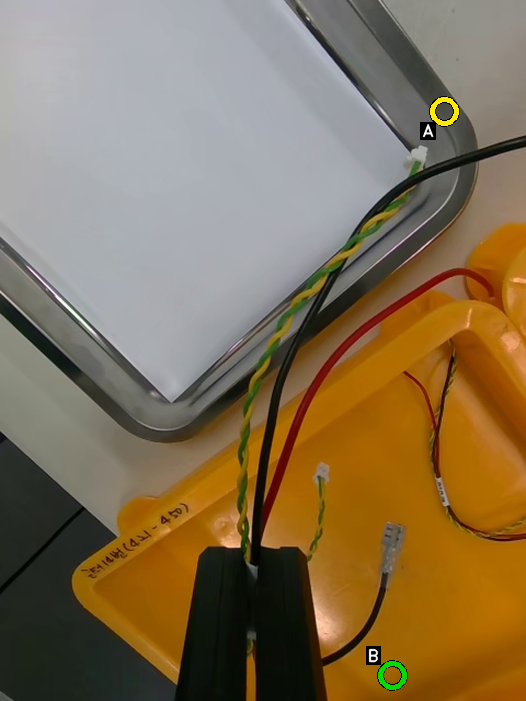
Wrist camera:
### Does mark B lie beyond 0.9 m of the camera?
no

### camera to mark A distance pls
0.204 m

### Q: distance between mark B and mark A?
0.425 m

